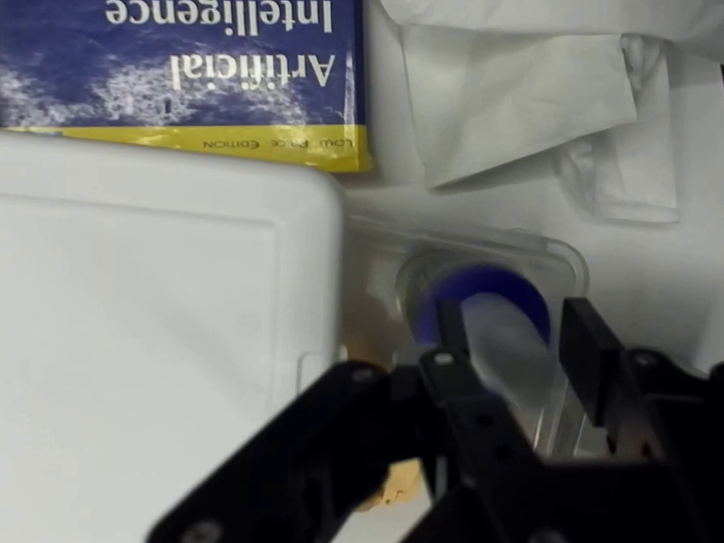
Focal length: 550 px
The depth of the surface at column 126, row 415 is 9 inches.
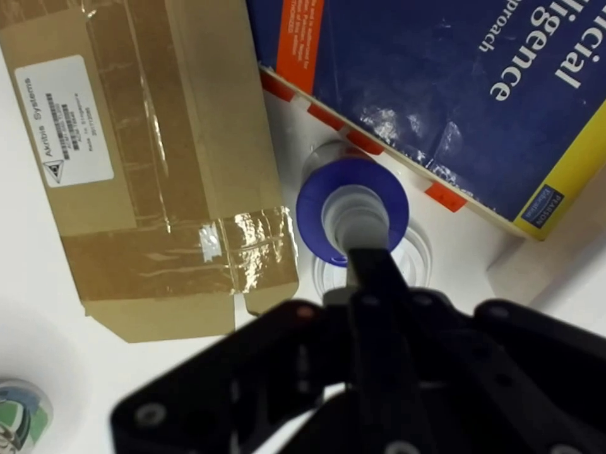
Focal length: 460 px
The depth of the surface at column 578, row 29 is 11 inches.
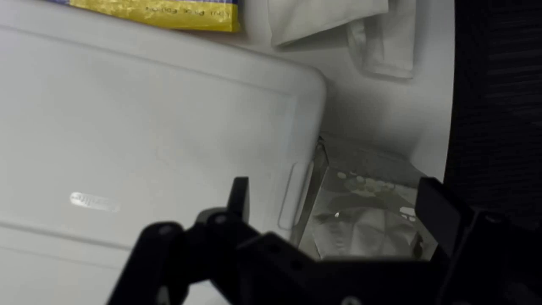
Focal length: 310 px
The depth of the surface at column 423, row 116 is 14 inches.
